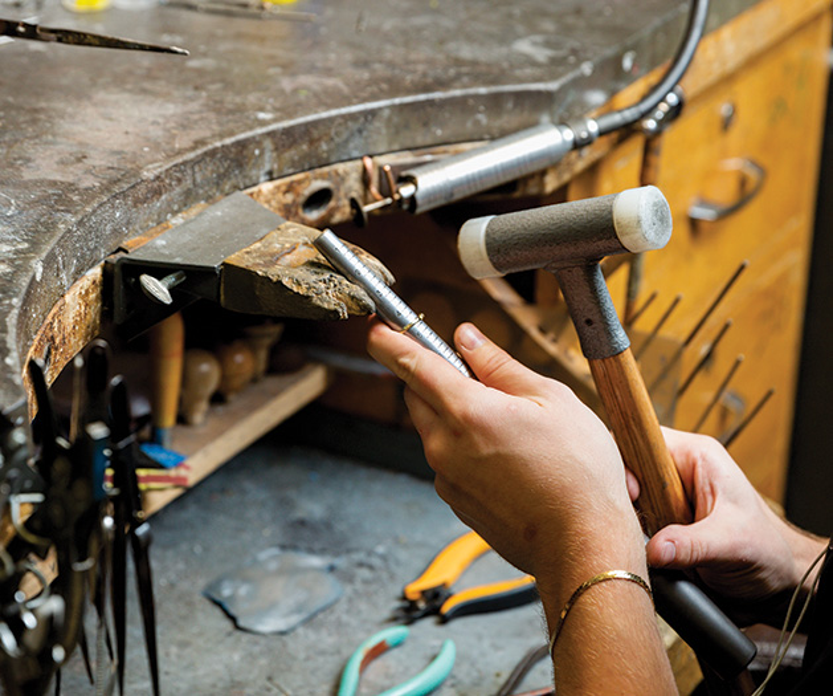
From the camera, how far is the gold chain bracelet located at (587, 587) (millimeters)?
approx. 706 millimeters
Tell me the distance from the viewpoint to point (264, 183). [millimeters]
approx. 921 millimeters
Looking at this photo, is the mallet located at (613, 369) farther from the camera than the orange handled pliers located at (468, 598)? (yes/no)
no
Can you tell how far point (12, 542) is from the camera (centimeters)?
approx. 62.1 centimeters
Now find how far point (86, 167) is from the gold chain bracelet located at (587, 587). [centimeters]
approx. 37.3 centimeters
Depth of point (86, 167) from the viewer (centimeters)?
approx. 83.7 centimeters
